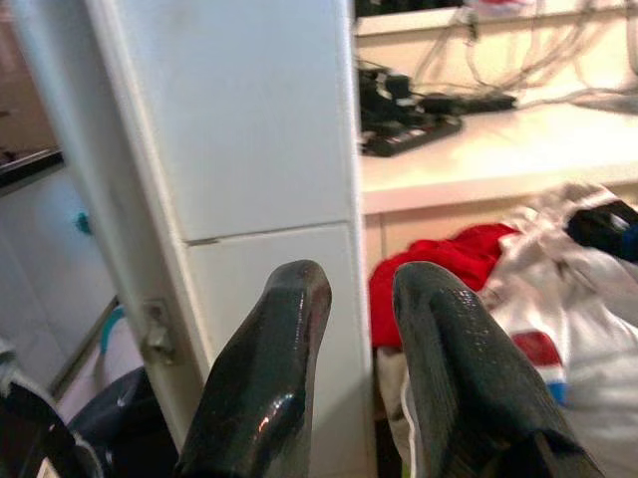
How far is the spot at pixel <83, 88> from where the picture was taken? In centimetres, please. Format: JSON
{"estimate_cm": 22.5}
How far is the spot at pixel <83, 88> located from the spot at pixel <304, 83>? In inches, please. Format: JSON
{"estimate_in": 5.0}
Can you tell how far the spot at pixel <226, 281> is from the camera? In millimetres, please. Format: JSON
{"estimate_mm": 307}
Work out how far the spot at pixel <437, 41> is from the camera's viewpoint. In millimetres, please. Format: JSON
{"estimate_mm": 887}
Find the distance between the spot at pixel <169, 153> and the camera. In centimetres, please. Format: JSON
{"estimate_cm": 25.8}
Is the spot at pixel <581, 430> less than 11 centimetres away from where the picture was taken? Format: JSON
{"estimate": false}
